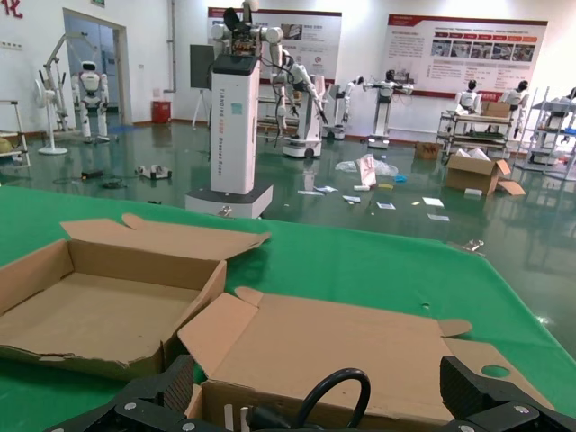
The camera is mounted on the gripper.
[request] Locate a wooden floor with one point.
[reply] This image doesn't seem to have a wooden floor in it.
